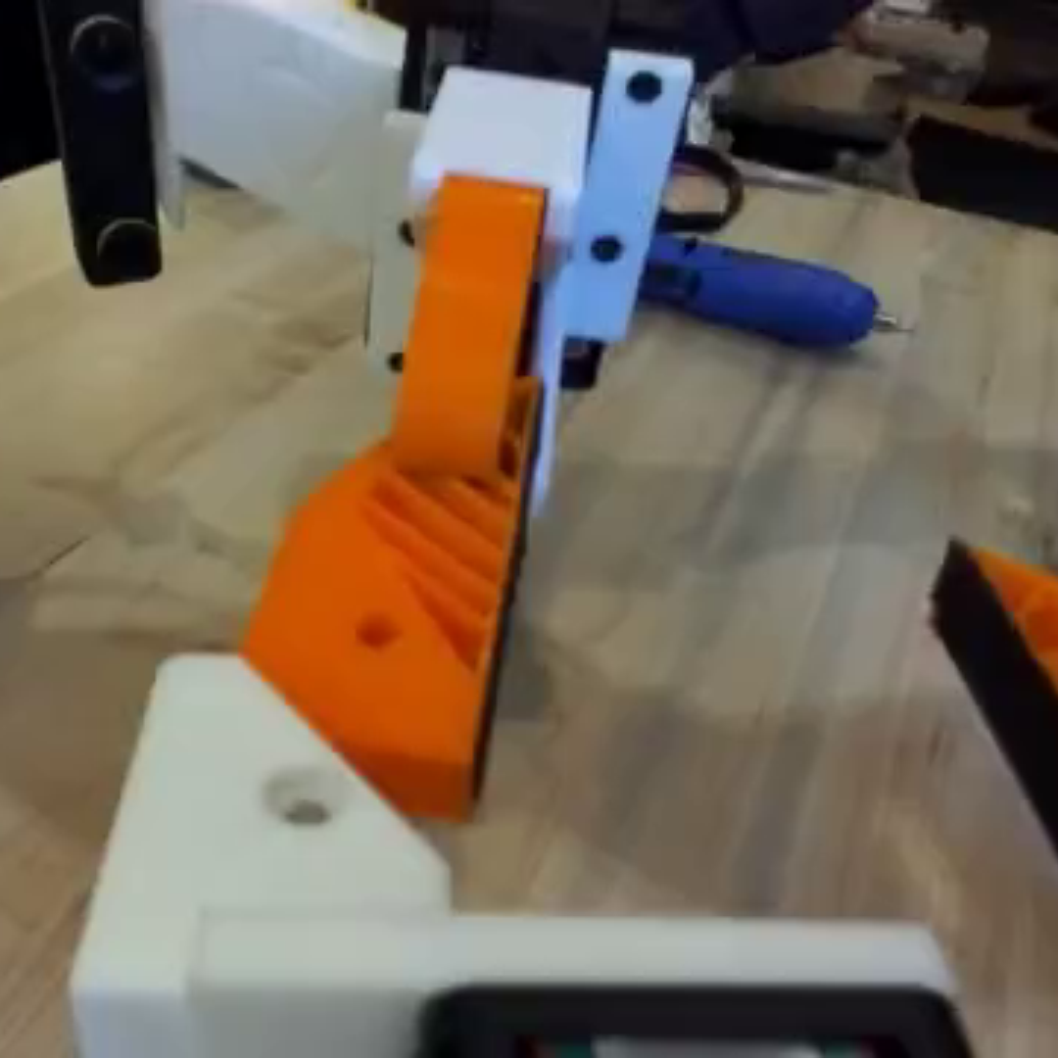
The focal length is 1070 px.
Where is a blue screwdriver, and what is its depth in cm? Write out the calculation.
Location: (786, 298)
Edge pixels: (766, 333), (781, 261)
Apparent size = √((781 − 766)² + (333 − 261)²) = 74 px
Real size ≈ 4.3 cm
Distance = focal length × real size / apparent size = 1070 × 4.3 / 74 = 62.2 cm
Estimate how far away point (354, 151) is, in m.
0.281
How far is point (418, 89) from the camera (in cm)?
24.8
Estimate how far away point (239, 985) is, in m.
0.085
